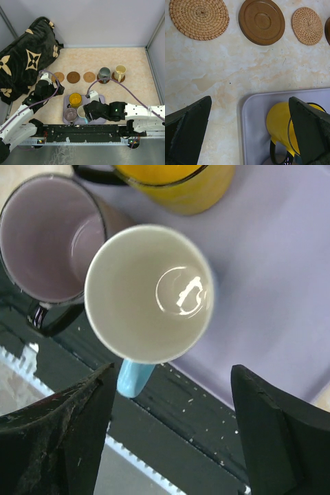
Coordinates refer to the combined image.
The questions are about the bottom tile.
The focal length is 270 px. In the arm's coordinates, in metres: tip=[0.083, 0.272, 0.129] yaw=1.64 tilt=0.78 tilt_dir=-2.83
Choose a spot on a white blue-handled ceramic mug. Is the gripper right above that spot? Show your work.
White blue-handled ceramic mug: pixel (147, 292)
Spot straight below the gripper: (203, 339)
Error right in the picture ≈ -0.049 m
Error up in the picture ≈ 0.044 m
Picture right, in the arm's axes = (cos(yaw), sin(yaw)) = (cos(1.64), sin(1.64)) = (-0.069, 0.998)
Picture up, in the arm's axes = (-sin(yaw), cos(yaw)) = (-0.998, -0.069)
Move = error right × picture right + error up × picture up = -0.049 × (-0.069, 0.998) + 0.044 × (-0.998, -0.069) = (-0.041, -0.052) m
Target = tip + move = (0.083, 0.272) + (-0.041, -0.052) = (0.042, 0.220) m
Distance to move = √((-0.041)² + (-0.052)²) = 0.066 m
Lined up (within 0.02 m)? 0.066 ≥ 0.02, so no
